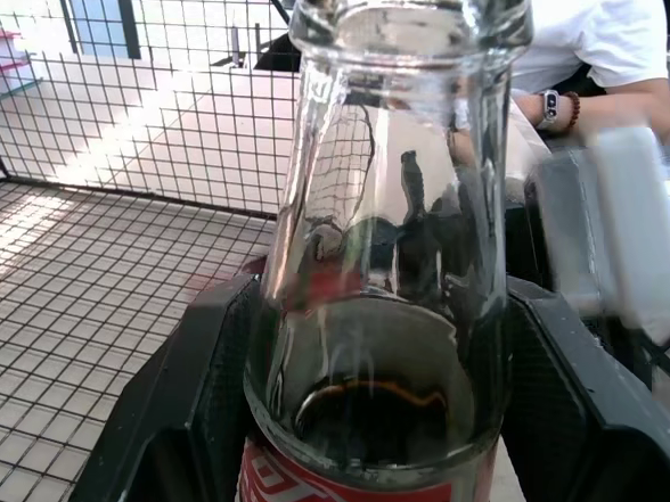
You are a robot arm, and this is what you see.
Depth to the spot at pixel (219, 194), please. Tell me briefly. The depth is 34.8 cm.
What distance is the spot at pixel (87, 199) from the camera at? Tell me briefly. Somewhere near 33.9 cm.
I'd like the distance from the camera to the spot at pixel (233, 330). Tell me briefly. The spot at pixel (233, 330) sits about 7.3 cm away.
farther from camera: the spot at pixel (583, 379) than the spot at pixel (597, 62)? No.
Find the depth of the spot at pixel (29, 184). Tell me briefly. Close to 35.6 cm.
